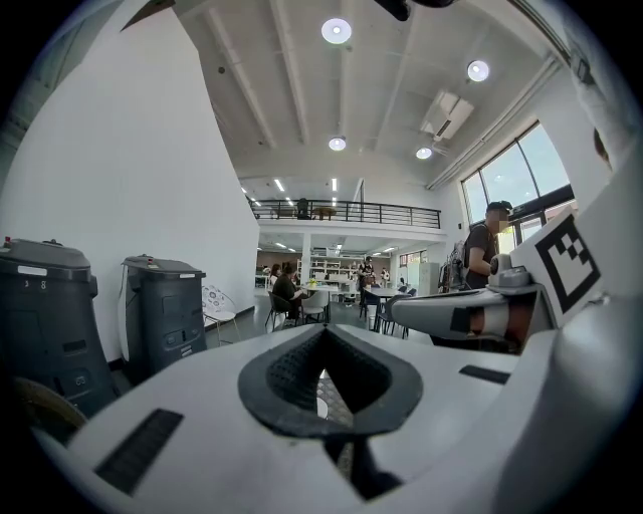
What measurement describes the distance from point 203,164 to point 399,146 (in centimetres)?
616.7

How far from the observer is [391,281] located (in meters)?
7.135

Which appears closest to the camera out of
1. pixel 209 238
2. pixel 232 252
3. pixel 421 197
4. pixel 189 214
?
pixel 189 214

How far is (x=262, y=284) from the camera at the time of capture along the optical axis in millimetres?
7355

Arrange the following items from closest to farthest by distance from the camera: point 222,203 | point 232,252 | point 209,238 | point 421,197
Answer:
1. point 209,238
2. point 222,203
3. point 232,252
4. point 421,197

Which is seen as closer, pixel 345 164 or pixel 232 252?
pixel 232 252

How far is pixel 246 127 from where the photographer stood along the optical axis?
4.153 m

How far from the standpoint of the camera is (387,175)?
5.502 m

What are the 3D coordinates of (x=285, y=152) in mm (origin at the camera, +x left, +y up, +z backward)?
(1523, 4118, -5428)

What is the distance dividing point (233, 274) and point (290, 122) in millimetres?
5304

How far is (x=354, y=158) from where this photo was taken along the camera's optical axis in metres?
5.476

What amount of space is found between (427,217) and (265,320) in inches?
258.74

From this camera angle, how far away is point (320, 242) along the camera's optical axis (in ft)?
21.892

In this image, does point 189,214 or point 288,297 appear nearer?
point 189,214

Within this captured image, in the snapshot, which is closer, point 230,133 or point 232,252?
point 232,252

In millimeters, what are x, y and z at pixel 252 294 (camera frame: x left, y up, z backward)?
(1622, -970, -3236)

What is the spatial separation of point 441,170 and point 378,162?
255.4 centimetres

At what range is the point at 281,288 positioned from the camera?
2340 mm

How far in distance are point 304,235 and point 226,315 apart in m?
3.946

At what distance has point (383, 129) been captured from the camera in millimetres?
4062

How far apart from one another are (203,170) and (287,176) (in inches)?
178.43

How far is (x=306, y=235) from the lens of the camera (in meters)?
5.209

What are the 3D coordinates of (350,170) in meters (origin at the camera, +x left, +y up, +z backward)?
(-1.074, 3.297, -5.551)
